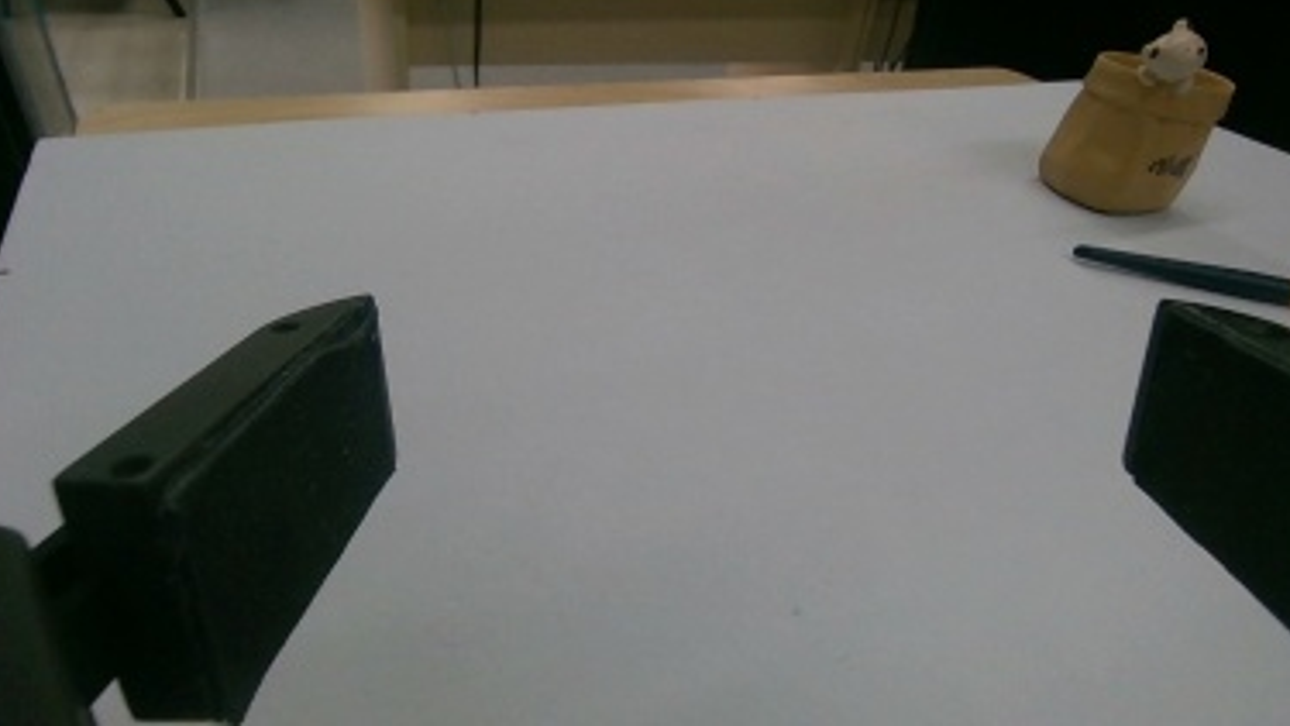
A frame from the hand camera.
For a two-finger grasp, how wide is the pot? approx. 7.4 cm
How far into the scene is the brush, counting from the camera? approx. 36.3 cm
